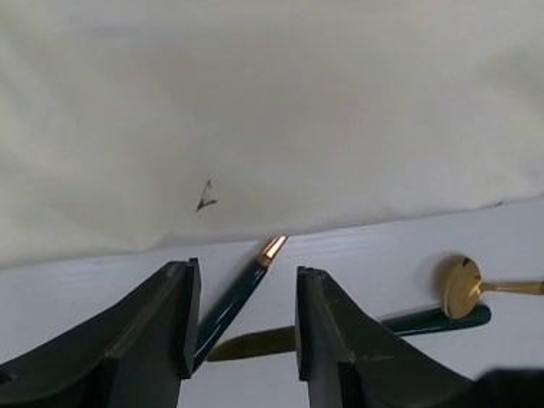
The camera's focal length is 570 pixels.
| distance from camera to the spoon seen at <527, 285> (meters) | 0.40 |
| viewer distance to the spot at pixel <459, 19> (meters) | 0.30 |
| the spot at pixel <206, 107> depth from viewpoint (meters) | 0.27 |
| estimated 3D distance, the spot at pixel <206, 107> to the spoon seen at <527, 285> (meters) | 0.27 |
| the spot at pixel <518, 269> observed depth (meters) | 0.39 |
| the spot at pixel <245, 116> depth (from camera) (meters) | 0.28 |
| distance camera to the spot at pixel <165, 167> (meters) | 0.27 |
